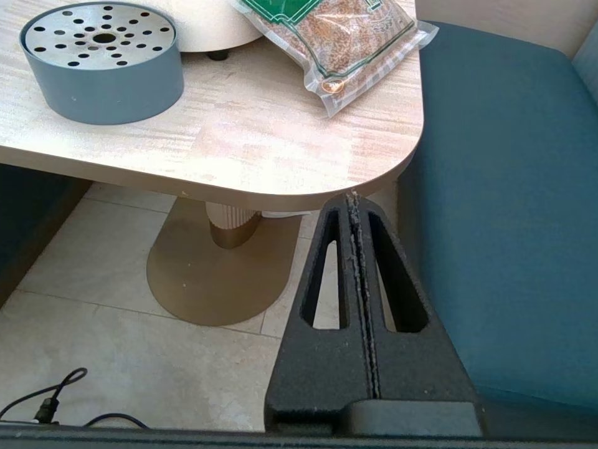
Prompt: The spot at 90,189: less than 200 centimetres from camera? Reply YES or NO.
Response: YES

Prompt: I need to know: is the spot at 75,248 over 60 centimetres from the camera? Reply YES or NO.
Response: YES

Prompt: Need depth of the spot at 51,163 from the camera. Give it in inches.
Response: 12.6 inches

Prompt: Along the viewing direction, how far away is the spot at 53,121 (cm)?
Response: 33.9 centimetres

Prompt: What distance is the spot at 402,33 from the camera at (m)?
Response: 0.434 metres

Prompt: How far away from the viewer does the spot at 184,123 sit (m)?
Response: 0.355 metres

